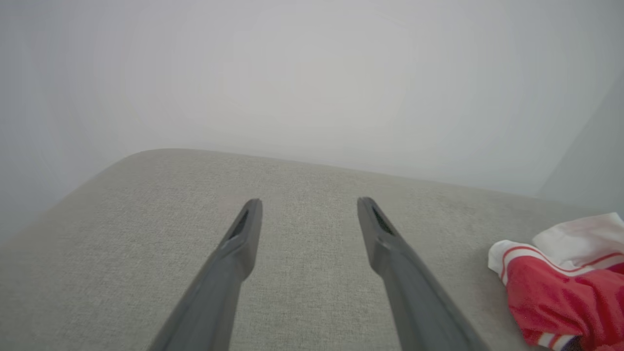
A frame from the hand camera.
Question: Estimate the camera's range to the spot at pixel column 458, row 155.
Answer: 61.9 centimeters.

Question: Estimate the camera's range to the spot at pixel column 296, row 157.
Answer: 59.2 centimeters.

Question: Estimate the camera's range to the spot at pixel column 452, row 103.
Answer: 55.3 centimeters.

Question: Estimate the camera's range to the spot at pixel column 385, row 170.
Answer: 62.5 centimeters.

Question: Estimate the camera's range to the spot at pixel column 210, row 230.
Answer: 26.5 centimeters.

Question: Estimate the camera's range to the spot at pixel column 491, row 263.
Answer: 24.7 centimeters.

